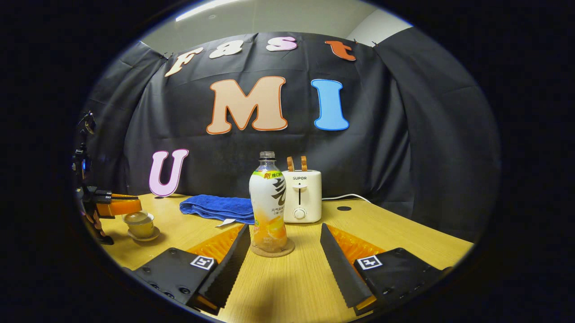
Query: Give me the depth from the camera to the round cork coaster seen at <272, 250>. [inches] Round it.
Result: Roughly 8in
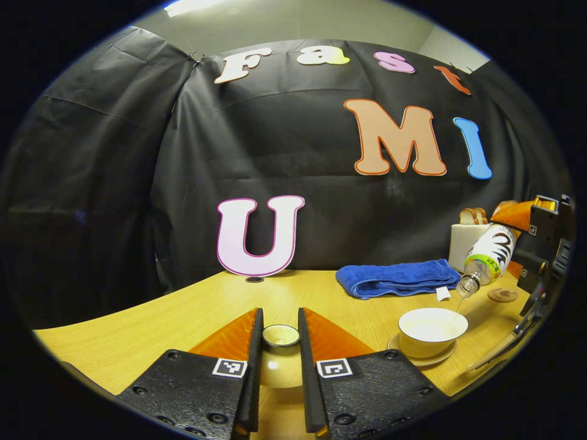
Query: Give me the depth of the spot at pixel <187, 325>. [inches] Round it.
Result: Roughly 9in
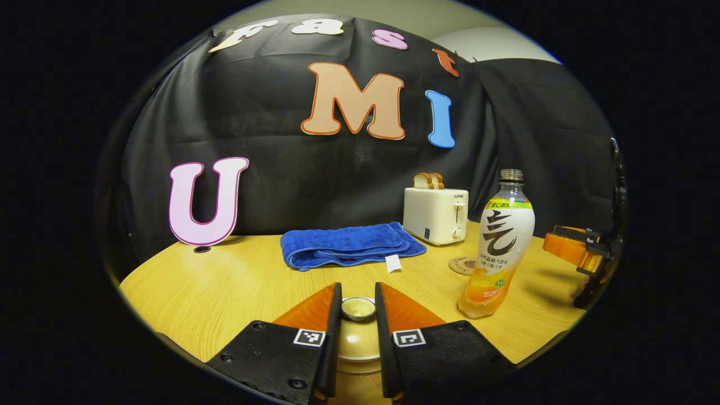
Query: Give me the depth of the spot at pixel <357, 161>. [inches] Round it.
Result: Roughly 21in
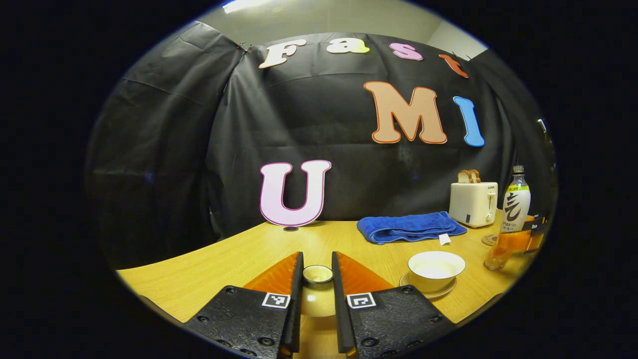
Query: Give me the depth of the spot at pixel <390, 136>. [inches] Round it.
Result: Roughly 22in
